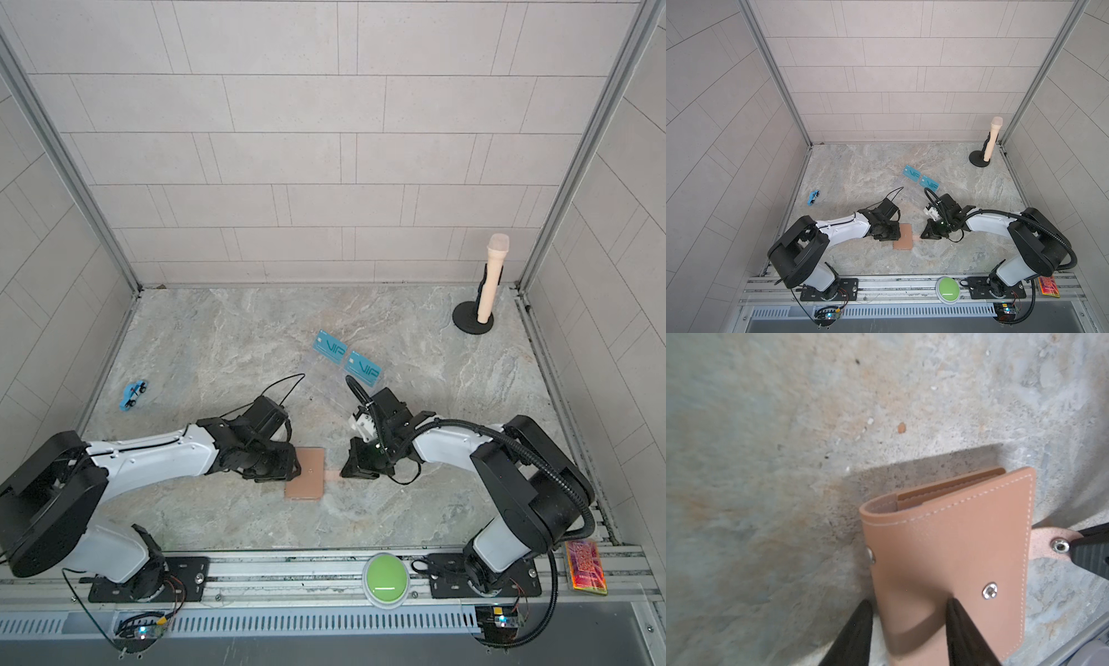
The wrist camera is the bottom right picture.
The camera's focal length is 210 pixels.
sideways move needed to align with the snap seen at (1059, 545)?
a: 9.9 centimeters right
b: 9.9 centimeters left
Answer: a
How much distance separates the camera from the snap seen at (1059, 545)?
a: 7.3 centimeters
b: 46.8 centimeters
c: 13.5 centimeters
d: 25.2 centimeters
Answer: c
